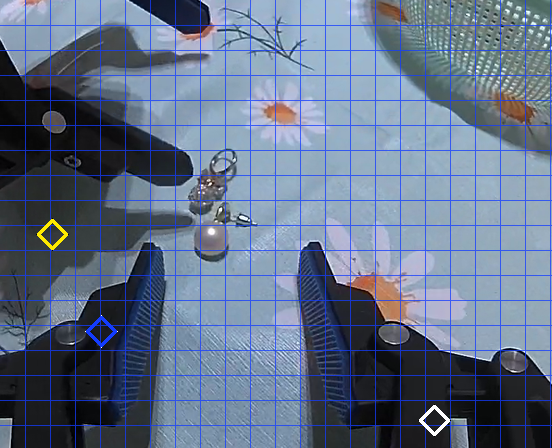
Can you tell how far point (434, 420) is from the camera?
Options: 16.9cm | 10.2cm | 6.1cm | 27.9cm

6.1cm

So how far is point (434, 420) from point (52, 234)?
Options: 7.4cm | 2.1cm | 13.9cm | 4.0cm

13.9cm

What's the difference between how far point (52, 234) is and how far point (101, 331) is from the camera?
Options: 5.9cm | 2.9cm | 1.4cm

5.9cm

